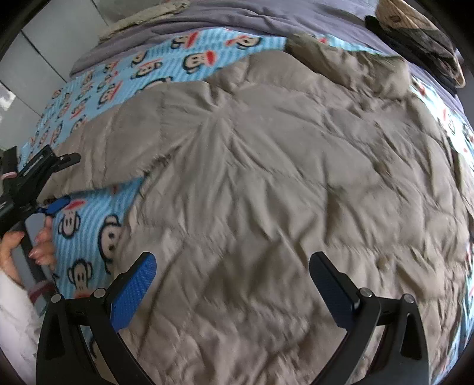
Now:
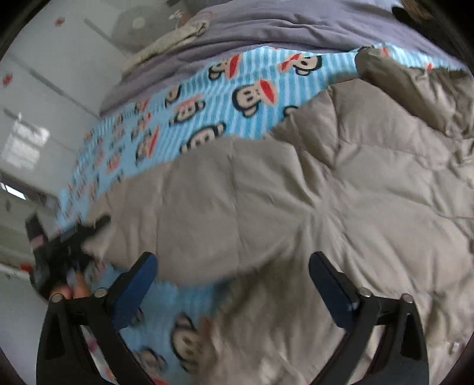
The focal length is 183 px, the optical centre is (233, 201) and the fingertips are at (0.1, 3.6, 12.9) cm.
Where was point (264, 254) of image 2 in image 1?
[175, 142]
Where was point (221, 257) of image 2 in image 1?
[147, 151]
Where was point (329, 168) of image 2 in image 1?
[230, 94]
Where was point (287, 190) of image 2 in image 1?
[197, 105]
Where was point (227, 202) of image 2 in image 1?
[156, 116]
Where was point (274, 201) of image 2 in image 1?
[187, 110]
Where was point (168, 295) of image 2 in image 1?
[104, 203]
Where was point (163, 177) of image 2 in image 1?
[114, 114]
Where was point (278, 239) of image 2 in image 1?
[186, 132]
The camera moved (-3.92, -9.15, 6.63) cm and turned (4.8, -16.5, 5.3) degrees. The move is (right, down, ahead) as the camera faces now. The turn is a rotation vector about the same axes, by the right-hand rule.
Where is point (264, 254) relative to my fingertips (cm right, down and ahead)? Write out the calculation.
In image 1: (175, 142)
Lens distortion: too large to triangulate
Depth by eye ≈ 14.6 cm
Right of the camera ≈ 2.6 cm
Down from the camera ≈ 4.4 cm
From the fingertips = (right, down, depth) − fingertips = (2.6, 4.4, 14.6) − (0.1, 3.6, 12.9) = (2.5, 0.8, 1.7) cm
Between the fingers? maybe
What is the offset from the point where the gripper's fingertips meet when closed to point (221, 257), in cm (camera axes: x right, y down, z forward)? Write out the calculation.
In image 1: (147, 151)
Lens distortion: too large to triangulate
Depth by eye ≈ 16.2 cm
Right of the camera ≈ -1.1 cm
Down from the camera ≈ 5.2 cm
From the fingertips = (right, down, depth) − fingertips = (-1.1, 5.2, 16.2) − (0.1, 3.6, 12.9) = (-1.2, 1.6, 3.3) cm
Between the fingers? no
